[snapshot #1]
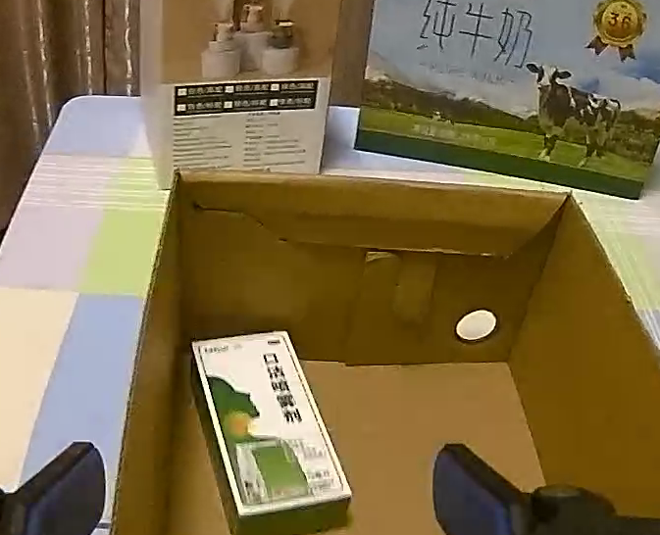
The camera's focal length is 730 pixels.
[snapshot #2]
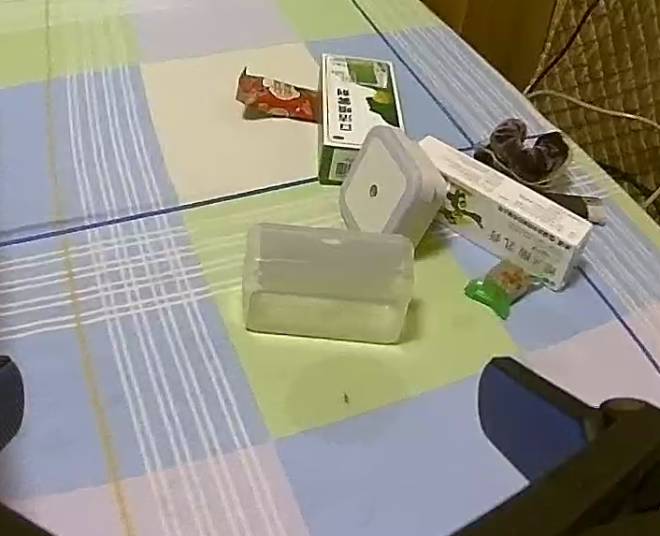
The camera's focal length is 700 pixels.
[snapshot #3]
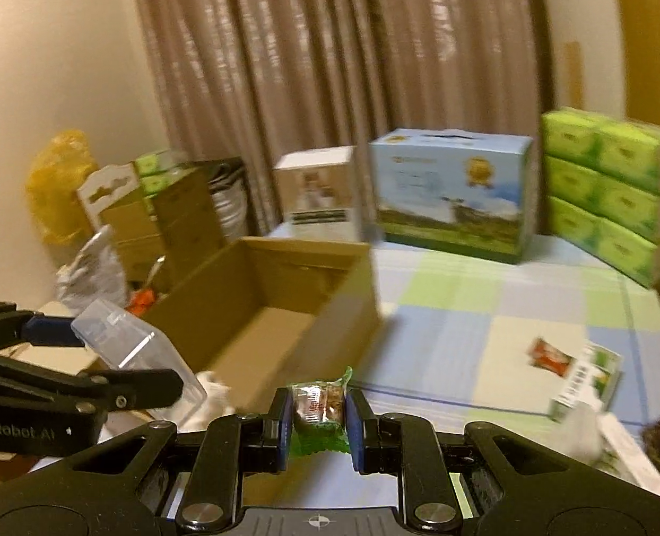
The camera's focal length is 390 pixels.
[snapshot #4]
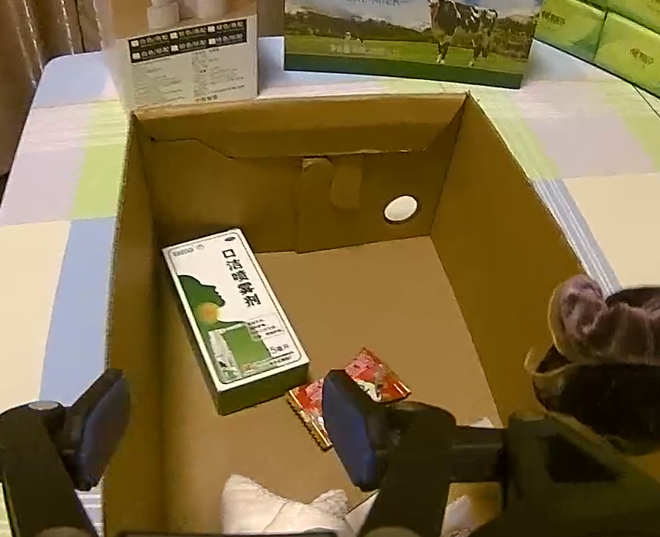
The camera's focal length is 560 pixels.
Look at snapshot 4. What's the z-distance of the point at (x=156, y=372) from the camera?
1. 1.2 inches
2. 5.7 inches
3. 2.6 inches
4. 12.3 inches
4.
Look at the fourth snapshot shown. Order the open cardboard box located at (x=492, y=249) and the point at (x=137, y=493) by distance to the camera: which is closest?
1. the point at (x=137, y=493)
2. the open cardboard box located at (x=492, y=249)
1.
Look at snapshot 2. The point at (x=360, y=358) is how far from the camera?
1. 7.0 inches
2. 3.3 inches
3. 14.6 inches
3.
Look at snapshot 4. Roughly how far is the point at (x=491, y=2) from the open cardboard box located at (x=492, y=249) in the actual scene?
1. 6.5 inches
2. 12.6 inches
2.
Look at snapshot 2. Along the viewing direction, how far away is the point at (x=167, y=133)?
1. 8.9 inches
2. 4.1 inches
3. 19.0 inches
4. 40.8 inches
3.
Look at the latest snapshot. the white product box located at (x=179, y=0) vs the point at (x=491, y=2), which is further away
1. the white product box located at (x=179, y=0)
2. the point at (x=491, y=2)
2.
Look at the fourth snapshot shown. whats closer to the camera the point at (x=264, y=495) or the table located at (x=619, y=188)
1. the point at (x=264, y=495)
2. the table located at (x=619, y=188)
1.
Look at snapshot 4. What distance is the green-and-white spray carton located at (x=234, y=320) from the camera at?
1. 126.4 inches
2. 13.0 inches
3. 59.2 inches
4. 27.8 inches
2.
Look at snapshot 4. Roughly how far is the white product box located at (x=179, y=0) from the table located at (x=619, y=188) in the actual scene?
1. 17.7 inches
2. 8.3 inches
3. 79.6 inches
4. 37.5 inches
1.
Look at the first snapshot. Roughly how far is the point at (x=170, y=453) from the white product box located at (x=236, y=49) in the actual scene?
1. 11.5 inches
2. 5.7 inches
1.
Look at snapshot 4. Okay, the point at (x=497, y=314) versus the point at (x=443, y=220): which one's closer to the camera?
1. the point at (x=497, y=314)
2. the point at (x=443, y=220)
1.
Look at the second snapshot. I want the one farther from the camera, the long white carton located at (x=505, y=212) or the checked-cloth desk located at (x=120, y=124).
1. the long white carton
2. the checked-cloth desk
2.
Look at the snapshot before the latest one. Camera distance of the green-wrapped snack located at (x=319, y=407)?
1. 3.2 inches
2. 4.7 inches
2.
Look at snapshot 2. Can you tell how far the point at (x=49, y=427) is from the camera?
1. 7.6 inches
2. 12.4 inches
2.
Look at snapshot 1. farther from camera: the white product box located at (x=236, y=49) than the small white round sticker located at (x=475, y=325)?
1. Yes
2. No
1.
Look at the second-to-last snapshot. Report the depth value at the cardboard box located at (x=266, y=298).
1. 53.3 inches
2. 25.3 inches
2.
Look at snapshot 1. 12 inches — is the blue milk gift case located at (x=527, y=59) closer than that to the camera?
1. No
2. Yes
1.
